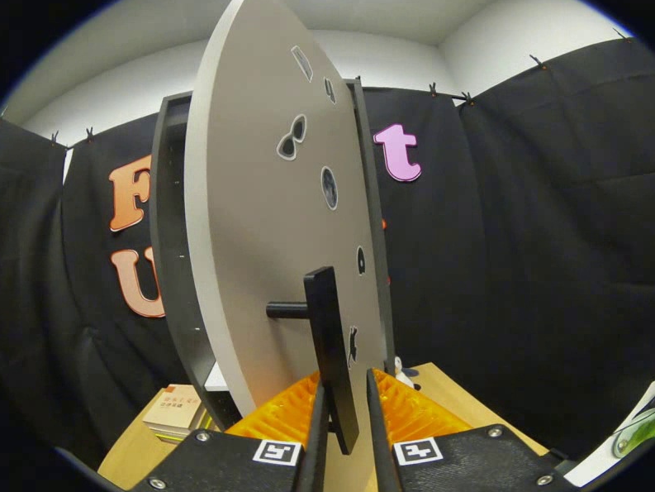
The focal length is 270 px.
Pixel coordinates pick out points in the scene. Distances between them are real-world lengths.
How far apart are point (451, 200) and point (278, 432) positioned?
953 millimetres

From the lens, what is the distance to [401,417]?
83mm

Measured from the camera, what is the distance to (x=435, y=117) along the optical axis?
2.882 feet

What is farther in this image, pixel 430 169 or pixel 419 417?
pixel 430 169

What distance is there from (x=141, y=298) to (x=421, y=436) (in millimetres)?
951

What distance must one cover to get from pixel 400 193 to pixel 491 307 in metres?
0.621

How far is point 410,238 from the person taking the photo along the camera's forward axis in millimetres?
849

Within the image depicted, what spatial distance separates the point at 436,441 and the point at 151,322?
96.2 centimetres

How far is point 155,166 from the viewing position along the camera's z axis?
9.90 inches

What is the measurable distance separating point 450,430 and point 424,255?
2.732ft

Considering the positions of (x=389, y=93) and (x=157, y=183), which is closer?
(x=157, y=183)

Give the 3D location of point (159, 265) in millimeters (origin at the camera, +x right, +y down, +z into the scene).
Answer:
(-181, 21, 250)

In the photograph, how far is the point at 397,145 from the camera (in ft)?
2.766

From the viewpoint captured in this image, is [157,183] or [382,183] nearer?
[157,183]

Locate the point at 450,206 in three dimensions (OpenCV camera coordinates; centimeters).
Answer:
(42.7, -16.4, 87.1)

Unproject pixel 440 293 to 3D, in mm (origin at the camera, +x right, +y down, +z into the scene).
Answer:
(386, 183, 857)

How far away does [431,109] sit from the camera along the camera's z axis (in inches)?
34.57

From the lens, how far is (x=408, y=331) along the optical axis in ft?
2.766

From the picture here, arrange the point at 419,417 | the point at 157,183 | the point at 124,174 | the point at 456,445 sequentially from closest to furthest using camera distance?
the point at 456,445 → the point at 419,417 → the point at 157,183 → the point at 124,174

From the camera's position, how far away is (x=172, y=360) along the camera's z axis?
74.8cm

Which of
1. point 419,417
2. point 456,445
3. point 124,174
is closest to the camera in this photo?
point 456,445

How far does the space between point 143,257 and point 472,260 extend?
3.728 ft

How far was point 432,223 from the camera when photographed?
0.860 metres
